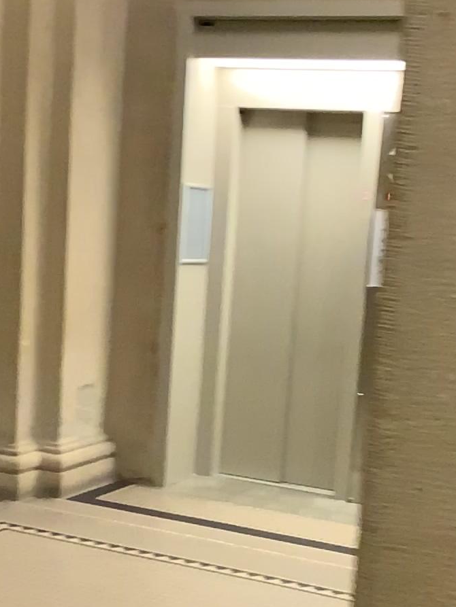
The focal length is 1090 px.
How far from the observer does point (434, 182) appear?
0.92 metres

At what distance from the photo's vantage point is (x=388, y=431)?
946 mm

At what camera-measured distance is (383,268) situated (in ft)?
3.08

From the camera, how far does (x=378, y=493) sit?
95 centimetres

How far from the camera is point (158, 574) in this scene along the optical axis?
4.63 metres

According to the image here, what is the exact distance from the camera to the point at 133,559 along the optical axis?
190 inches

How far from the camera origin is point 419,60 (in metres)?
0.93
